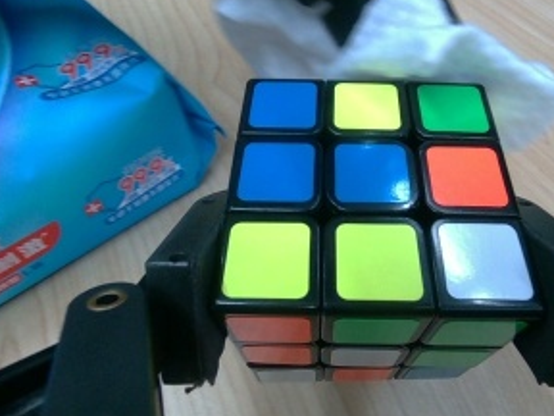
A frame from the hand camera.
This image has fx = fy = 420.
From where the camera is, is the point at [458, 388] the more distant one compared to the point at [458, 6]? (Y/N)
N
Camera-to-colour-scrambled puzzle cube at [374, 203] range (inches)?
2.8
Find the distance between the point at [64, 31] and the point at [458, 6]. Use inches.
11.1
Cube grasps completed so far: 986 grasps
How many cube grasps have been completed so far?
986 grasps
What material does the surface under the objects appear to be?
Wood
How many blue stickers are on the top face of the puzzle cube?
Three blue stickers
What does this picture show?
A scrambled puzzle cube is held between black gripper fingers above a light wooden surface, with a shiny blue package on the left and some white crumpled material behind.
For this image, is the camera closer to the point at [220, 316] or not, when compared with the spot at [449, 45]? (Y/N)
Y
